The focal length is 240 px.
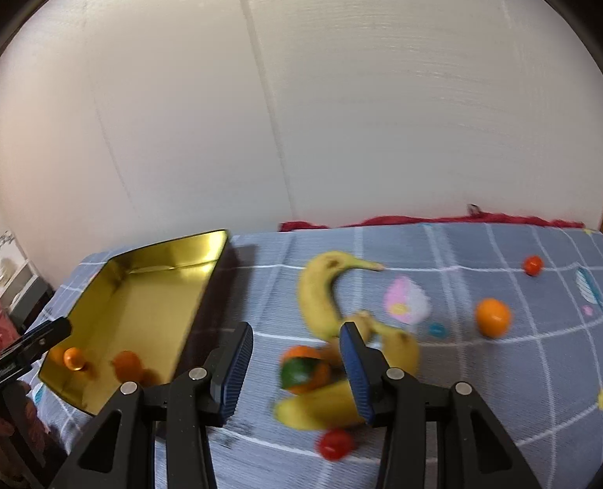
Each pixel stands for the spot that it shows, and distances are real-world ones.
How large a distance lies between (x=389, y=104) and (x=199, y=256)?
1.170 ft

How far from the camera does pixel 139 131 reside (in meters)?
0.35

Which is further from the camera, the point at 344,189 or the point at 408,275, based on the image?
the point at 344,189

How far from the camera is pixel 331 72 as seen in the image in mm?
262

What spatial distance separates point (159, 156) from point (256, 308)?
0.35 metres

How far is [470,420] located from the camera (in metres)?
0.04

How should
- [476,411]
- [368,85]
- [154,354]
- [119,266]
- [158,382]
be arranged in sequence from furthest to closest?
[119,266]
[368,85]
[154,354]
[158,382]
[476,411]

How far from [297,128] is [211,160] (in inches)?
6.20

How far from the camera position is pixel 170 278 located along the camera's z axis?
34.6cm

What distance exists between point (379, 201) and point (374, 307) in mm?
193

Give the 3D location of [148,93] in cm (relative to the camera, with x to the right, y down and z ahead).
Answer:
(-26.9, -28.0, 30.2)

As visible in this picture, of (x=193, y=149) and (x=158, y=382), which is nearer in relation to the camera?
(x=158, y=382)

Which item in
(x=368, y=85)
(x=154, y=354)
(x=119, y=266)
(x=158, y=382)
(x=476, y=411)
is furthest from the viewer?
(x=119, y=266)

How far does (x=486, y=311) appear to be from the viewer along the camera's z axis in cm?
16.2

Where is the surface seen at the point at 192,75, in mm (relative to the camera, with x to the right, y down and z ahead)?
(-168, -274, 282)

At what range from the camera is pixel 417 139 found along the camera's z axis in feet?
0.95

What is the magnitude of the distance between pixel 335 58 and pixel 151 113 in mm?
326

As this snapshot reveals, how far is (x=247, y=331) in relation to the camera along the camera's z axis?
105mm

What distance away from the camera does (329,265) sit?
0.27 m

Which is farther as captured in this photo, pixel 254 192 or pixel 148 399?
pixel 254 192

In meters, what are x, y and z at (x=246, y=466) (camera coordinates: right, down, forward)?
(-0.041, 0.169, 0.121)

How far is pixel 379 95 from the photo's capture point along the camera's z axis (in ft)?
0.88

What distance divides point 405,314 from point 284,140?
28.5 cm
